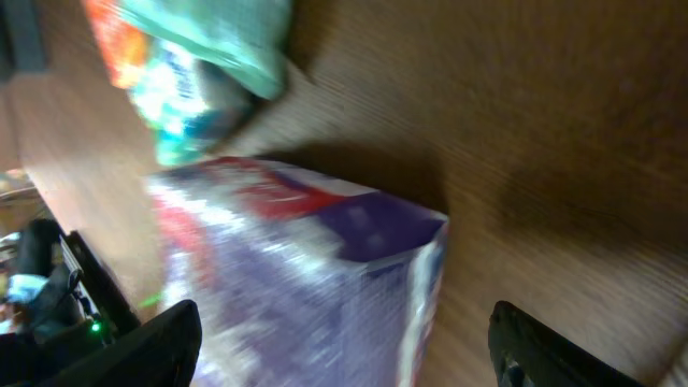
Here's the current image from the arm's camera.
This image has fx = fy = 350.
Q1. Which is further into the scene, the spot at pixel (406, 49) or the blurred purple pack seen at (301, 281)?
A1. The spot at pixel (406, 49) is more distant.

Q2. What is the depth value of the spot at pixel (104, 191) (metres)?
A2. 0.395 metres or so.

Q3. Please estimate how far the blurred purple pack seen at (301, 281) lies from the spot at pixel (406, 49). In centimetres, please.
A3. Close to 8.5 centimetres.

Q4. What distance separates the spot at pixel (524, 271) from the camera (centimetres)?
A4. About 11.3 centimetres from the camera.

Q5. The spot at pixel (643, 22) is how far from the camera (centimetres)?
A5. 8.1 centimetres from the camera.

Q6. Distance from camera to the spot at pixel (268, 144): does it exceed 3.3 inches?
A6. Yes

